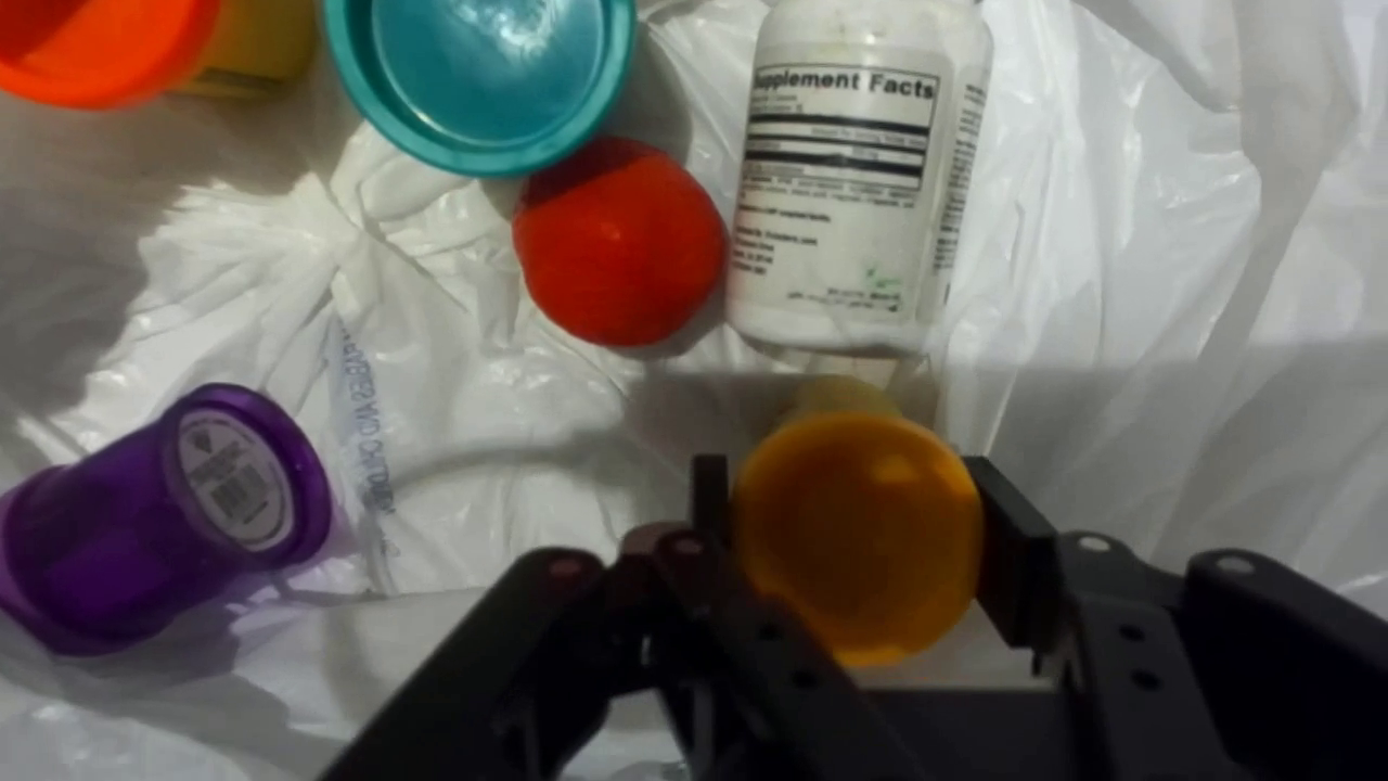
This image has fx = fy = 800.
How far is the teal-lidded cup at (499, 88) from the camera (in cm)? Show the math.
Real span ≈ 4.6 cm
Opposite edges: (345, 88), (620, 88)
Span in the image = 620 − 345 = 275 px
Depth = focal length × real span ÷ span in the image = 800 × 4.6 ÷ 275 = 13.4 cm
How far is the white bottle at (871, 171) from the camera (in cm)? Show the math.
Real span ≈ 4.3 cm
Opposite edges: (744, 155), (967, 184)
Span in the image = √((967 − 744)² + (184 − 155)²) = 225 px
Depth = focal length × real span ÷ span in the image = 800 × 4.3 ÷ 225 = 15.3 cm
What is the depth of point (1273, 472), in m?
0.21
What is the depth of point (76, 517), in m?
0.17
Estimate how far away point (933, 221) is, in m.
0.15
